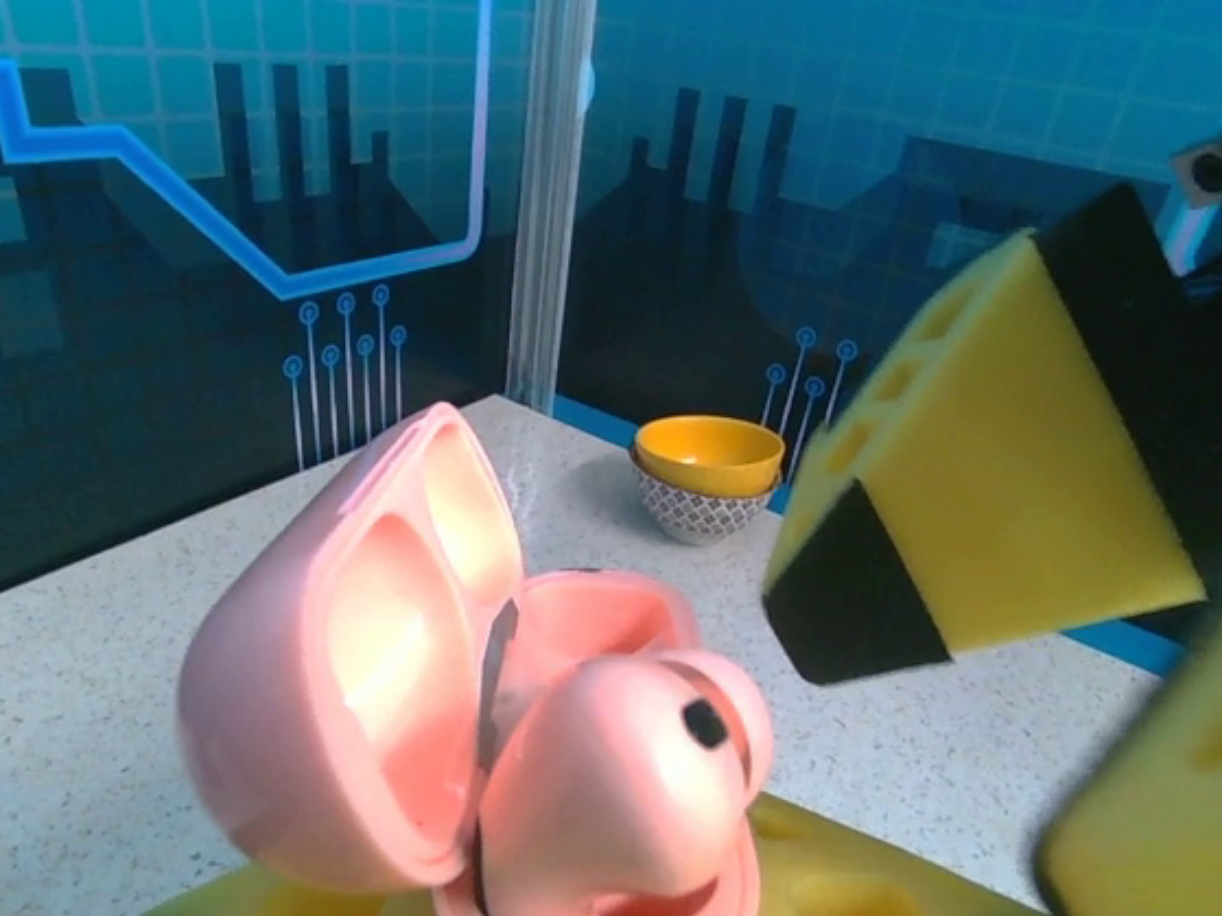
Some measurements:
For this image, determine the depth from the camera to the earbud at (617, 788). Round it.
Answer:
2 in.
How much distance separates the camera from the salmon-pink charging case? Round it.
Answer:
2 in.
